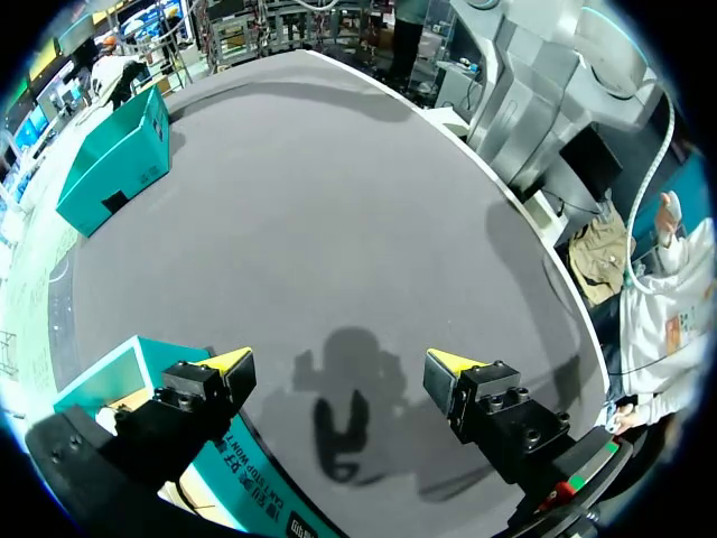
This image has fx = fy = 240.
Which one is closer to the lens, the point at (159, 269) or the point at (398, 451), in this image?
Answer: the point at (398, 451)
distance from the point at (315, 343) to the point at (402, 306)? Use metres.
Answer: 0.125 meters
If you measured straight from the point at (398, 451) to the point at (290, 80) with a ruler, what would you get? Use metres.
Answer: 0.917 meters
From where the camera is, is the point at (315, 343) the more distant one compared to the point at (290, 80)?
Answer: no
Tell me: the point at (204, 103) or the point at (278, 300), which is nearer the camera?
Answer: the point at (278, 300)
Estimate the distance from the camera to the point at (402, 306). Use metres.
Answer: 0.311 meters
